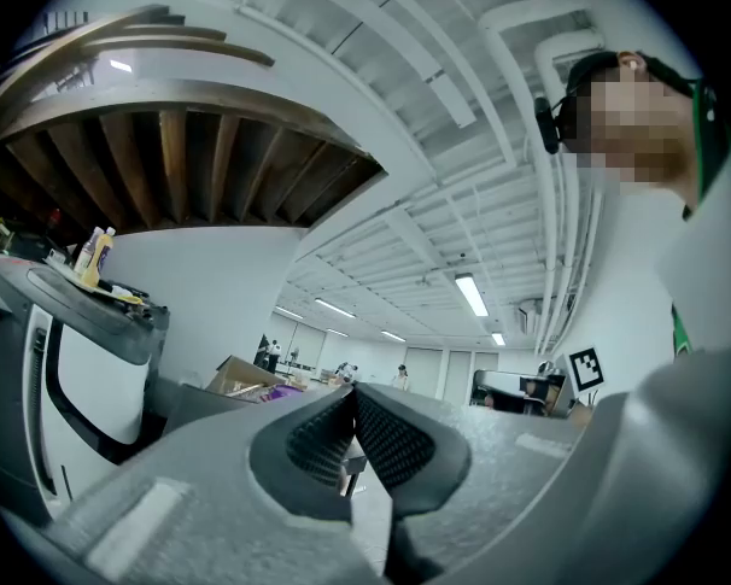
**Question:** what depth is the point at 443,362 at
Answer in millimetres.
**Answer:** 5069 millimetres

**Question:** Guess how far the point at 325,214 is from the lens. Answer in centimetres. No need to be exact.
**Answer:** 189 centimetres

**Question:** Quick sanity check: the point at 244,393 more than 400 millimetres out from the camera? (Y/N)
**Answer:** Y

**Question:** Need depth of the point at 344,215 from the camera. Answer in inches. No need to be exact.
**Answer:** 64 inches

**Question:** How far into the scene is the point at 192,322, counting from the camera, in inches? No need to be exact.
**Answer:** 48 inches

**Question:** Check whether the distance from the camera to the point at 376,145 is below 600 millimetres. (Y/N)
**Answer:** N

